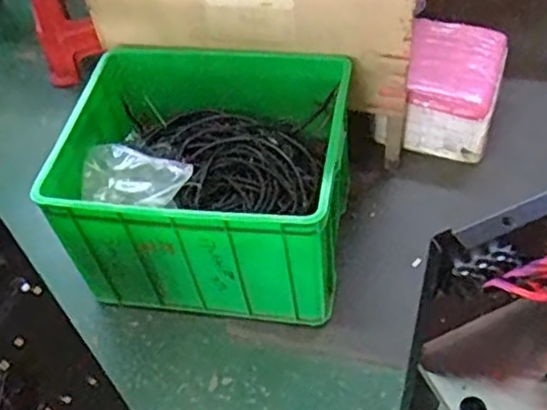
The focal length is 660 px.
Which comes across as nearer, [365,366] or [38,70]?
[365,366]

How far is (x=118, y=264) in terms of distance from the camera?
1.467 m

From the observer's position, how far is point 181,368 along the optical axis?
1.500 metres

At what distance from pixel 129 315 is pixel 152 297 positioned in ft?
0.427

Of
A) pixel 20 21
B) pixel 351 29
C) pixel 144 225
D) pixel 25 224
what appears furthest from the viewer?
pixel 20 21

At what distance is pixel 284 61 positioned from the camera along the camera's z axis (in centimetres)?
159.6

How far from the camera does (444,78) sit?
1822mm

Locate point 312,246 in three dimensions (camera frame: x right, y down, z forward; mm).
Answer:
(76, 82, 1297)

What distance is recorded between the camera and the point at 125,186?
1419mm

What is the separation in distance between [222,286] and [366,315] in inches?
19.01

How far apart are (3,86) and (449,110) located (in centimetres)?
145.2

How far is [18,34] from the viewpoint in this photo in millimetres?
2449

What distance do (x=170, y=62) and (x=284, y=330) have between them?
2.328 feet

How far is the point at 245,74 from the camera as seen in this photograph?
1.645 metres

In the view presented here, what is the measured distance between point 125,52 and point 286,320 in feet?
2.462

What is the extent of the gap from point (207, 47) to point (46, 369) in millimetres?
889

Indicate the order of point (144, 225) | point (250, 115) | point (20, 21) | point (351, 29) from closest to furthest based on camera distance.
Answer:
point (144, 225) < point (351, 29) < point (250, 115) < point (20, 21)

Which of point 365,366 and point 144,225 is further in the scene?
point 365,366

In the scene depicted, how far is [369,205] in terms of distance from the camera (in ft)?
6.209

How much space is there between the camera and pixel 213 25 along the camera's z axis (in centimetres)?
153.9

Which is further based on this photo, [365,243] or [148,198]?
[365,243]

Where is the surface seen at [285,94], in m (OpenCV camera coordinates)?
(0.031, -0.276, 1.659)

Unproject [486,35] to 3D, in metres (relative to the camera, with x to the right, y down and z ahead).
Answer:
(0.663, -0.527, 2.060)
